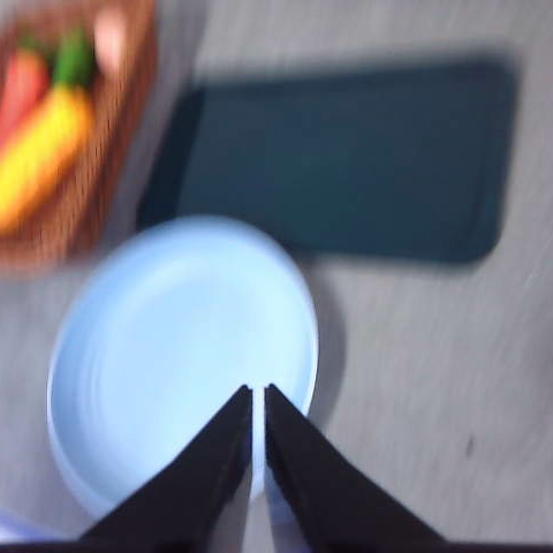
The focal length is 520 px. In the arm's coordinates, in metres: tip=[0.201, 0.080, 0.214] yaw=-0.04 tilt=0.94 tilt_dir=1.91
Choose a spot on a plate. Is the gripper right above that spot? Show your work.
Plate: pixel (180, 347)
Going straight down, the gripper lands at: (417, 484)
Offset right in the image ≈ -0.150 m
Offset up in the image ≈ 0.094 m
Image right, in the arm's axes = (cos(yaw), sin(yaw)) = (cos(-0.04), sin(-0.04)) = (0.999, -0.040)
Image up, in the arm's axes = (-sin(yaw), cos(yaw)) = (0.040, 0.999)
Move = offset right × image right + offset up × image up = -0.150 × (0.999, -0.040) + 0.094 × (0.040, 0.999) = (-0.146, 0.100) m
Goal = tip + move = (0.201, 0.080) + (-0.146, 0.100) = (0.055, 0.180) m
Length of the move = √((-0.146)² + 0.100²) = 0.177 m
Lined up (within 0.02 m)? 0.177 ≥ 0.02, so no
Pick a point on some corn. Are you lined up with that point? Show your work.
Corn: pixel (35, 157)
Going straight down, the gripper lands at: (417, 484)
Offset right in the image ≈ -0.275 m
Offset up in the image ≈ 0.266 m
Image right, in the arm's axes = (cos(yaw), sin(yaw)) = (cos(-0.04), sin(-0.04)) = (0.999, -0.040)
Image up, in the arm's axes = (-sin(yaw), cos(yaw)) = (0.040, 0.999)
Move = offset right × image right + offset up × image up = -0.275 × (0.999, -0.040) + 0.266 × (0.040, 0.999) = (-0.264, 0.277) m
Goal = tip + move = (0.201, 0.080) + (-0.264, 0.277) = (-0.063, 0.357) m
Length of the move = √((-0.264)² + 0.277²) = 0.383 m
Lined up (within 0.02 m)? 0.383 ≥ 0.02, so no
